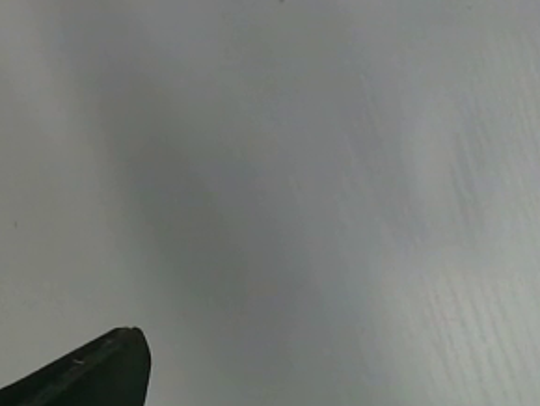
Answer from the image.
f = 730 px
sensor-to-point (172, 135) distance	29 cm
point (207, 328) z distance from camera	30 cm
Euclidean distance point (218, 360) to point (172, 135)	9 cm
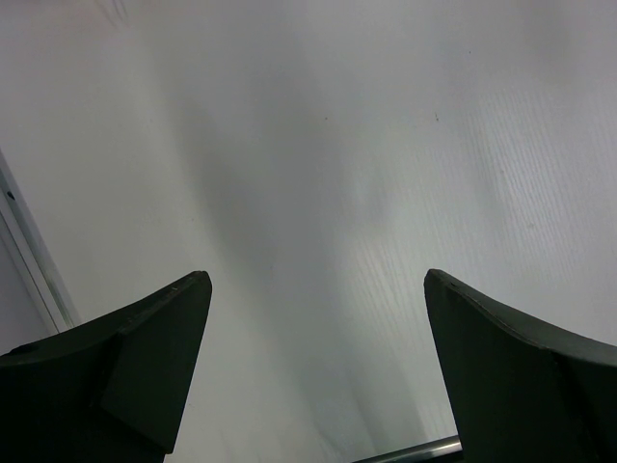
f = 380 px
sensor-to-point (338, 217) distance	31 cm
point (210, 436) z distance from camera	35 cm
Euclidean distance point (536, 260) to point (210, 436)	33 cm
